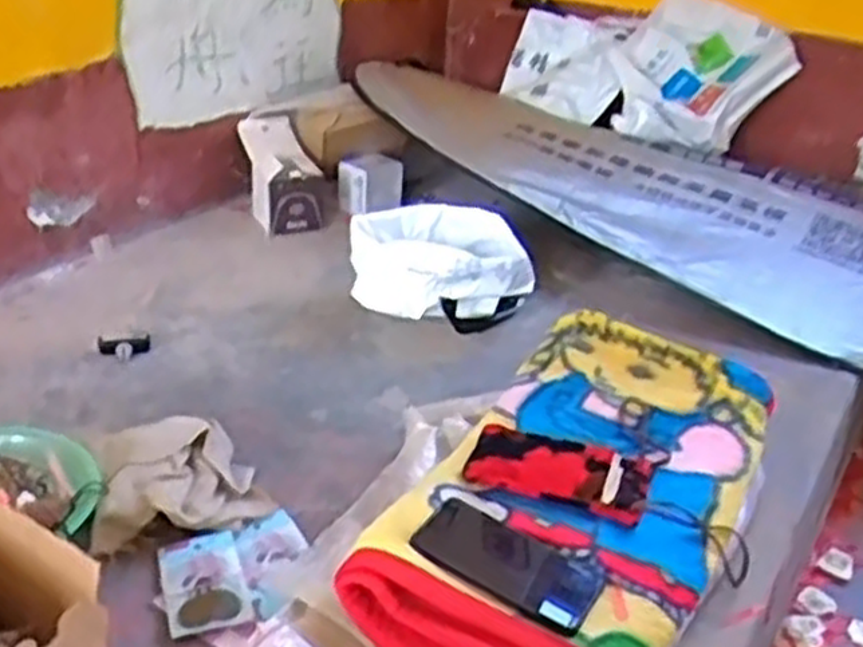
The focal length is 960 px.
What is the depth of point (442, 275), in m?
1.423
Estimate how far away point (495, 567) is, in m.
0.857
